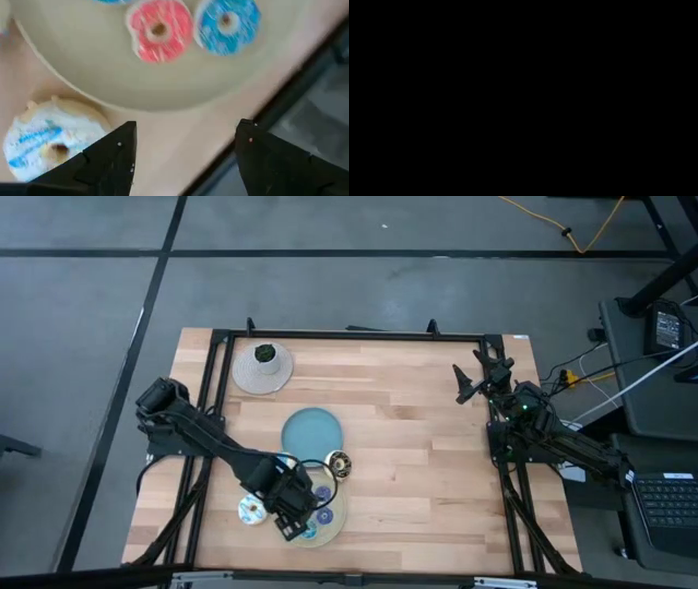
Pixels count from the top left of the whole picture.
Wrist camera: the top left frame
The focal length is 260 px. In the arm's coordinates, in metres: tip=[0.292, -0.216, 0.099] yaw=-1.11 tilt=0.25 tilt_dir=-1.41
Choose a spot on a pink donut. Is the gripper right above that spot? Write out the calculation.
Pink donut: at (159, 28)
Where the gripper would land: (137, 62)
Gap right in the picture ≈ 0.014 m
Gap up in the picture ≈ 0.026 m
Picture right, in the arm's axes = (cos(yaw), sin(yaw)) = (cos(-1.11), sin(-1.11)) = (0.445, -0.896)
Picture up, in the arm's axes = (-sin(yaw), cos(yaw)) = (0.896, 0.445)
Move = gap right · picture right + gap up · picture up = 0.014 · (0.445, -0.896) + 0.026 · (0.896, 0.445) = (0.030, -0.001) m
New position = tip + move = (0.292, -0.216) + (0.030, -0.001) = (0.322, -0.217) m
Distance to move = √(0.030² + (-0.001)²) = 0.030 m
Lined up (within 0.02 m)? 0.030 ≥ 0.02, so no
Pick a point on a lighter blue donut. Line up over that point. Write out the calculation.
Lighter blue donut: at (227, 19)
Where the gripper would land: (137, 62)
Gap right in the picture ≈ 0.061 m
Gap up in the picture ≈ 0.031 m
Picture right, in the arm's axes = (cos(yaw), sin(yaw)) = (cos(-1.11), sin(-1.11)) = (0.445, -0.896)
Picture up, in the arm's axes = (-sin(yaw), cos(yaw)) = (0.896, 0.445)
Move = gap right · picture right + gap up · picture up = 0.061 · (0.445, -0.896) + 0.031 · (0.896, 0.445) = (0.055, -0.041) m
New position = tip + move = (0.292, -0.216) + (0.055, -0.041) = (0.347, -0.257) m
Distance to move = √(0.055² + (-0.041)²) = 0.069 m
Lined up already (within 0.02 m)? 0.069 ≥ 0.02, so no
